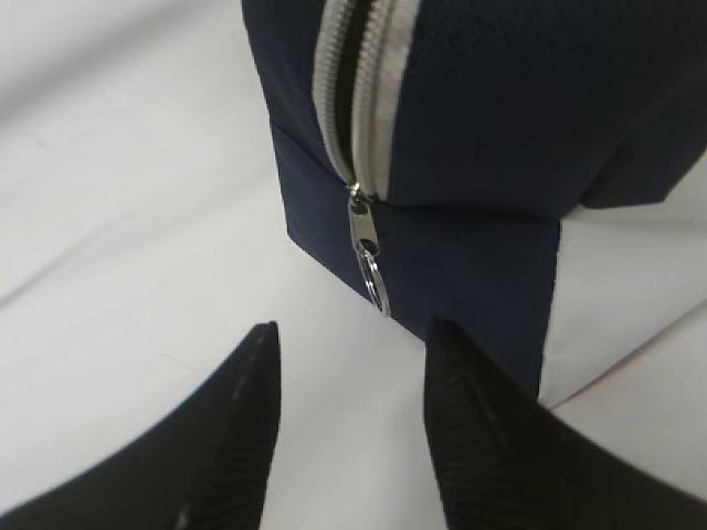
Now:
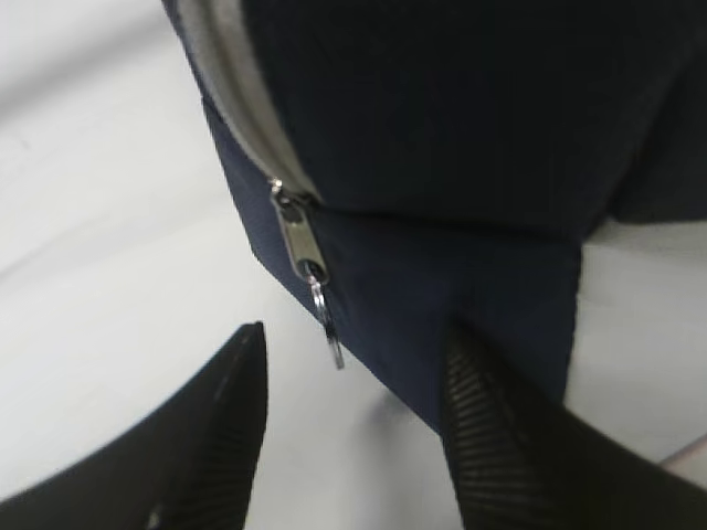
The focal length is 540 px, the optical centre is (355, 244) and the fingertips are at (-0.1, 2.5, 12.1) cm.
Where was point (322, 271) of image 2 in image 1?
[375, 247]
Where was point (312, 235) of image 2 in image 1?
[372, 223]
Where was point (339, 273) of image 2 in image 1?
[387, 248]
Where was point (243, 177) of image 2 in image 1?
[308, 178]
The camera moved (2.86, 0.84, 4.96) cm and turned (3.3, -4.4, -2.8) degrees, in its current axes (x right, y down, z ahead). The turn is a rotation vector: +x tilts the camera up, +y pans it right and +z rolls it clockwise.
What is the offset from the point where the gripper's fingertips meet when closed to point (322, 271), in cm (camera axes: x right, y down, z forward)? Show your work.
Match in image 1: (375, 247)
Lens distortion: small
Without the rotation = (375, 247) rotated by (-3.3, 4.4, 2.8) degrees = (416, 280)
Shift in x = 416 - 322 = 94 px
Pixels from centre = 416 - 355 = 61 px
Depth = (focal length * move right - pixels from centre * move ahead) / shift = (540 * 2.86 - 61 * 4.96) / 94 = (1544.4 - 302.56) / 94 = 1241.84 / 94 = 13.2 cm
Right of the camera = (x - centre x) * depth / focal length = (322 - 355) * 13.2 / 540 = -0.8 cm
Down from the camera = (y - centre y) * depth / focal length = (271 - 244) * 13.2 / 540 = 0.7 cm
Offset = (right, down, depth) - fingertips = (-0.8, 0.7, 13.2) - (-0.1, 2.5, 12.1) = (-0.7, -1.8, 1.1) cm
Between the fingers? no
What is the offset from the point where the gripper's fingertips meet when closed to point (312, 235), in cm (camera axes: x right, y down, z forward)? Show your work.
Match in image 1: (372, 223)
Lens distortion: small
Without the rotation = (372, 223) rotated by (-3.3, 4.4, 2.8) degrees = (414, 256)
Shift in x = 414 - 312 = 102 px
Pixels from centre = 414 - 355 = 59 px
Depth = (focal length * move right - pixels from centre * move ahead) / shift = (540 * 2.86 - 59 * 4.96) / 102 = (1544.4 - 292.64) / 102 = 1251.76 / 102 = 12.3 cm
Right of the camera = (x - centre x) * depth / focal length = (312 - 355) * 12.3 / 540 = -1.0 cm
Down from the camera = (y - centre y) * depth / focal length = (235 - 244) * 12.3 / 540 = -0.2 cm
Offset = (right, down, depth) - fingertips = (-1.0, -0.2, 12.3) - (-0.1, 2.5, 12.1) = (-0.9, -2.7, 0.2) cm
Between the fingers? no
